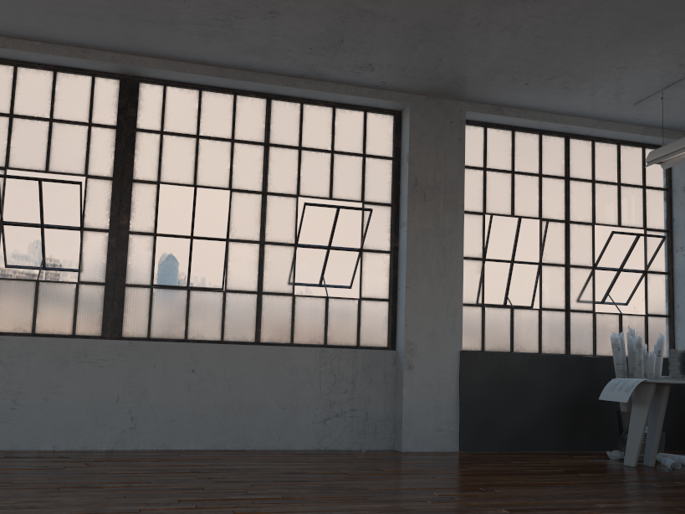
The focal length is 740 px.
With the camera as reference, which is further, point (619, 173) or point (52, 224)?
point (619, 173)

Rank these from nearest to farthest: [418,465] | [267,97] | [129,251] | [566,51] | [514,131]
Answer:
[418,465] < [566,51] < [129,251] < [267,97] < [514,131]

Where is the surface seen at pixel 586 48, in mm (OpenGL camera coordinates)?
(1923, 1635, -5829)

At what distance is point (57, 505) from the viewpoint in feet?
12.1

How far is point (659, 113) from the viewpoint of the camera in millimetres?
7159

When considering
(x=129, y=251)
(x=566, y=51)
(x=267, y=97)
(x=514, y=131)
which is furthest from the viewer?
(x=514, y=131)

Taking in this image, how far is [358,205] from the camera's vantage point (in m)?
17.5

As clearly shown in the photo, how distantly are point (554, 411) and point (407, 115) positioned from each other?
3079mm

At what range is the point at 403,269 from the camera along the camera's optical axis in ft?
22.1

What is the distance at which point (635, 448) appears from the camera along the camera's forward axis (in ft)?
19.0

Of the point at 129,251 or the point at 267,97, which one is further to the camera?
the point at 267,97

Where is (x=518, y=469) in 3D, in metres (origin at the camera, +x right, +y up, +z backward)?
(1.32, -1.59, -5.49)

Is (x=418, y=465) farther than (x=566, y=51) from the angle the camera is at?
No

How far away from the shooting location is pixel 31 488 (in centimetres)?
415

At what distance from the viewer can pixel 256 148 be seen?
22.1 ft

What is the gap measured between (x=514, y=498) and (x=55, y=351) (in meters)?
3.82

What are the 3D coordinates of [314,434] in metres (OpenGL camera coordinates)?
(-0.25, -1.55, -6.45)

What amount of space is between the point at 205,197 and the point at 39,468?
2.58 meters

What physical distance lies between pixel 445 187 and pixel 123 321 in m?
3.10

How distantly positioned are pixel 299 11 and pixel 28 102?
8.28ft

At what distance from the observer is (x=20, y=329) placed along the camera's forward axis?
605cm

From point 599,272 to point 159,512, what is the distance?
5401mm

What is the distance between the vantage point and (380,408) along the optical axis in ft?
21.7
